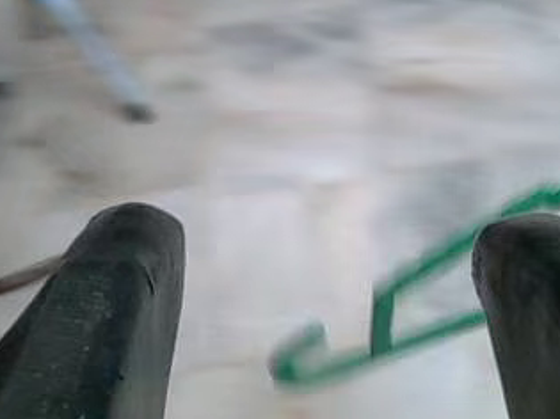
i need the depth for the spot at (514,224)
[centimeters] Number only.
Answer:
9.5
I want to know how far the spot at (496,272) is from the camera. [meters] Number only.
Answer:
0.096
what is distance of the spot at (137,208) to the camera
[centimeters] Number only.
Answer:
9.5
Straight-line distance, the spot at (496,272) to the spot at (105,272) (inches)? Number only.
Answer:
2.0
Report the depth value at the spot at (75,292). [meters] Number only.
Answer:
0.070
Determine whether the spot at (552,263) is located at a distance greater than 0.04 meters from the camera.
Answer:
Yes
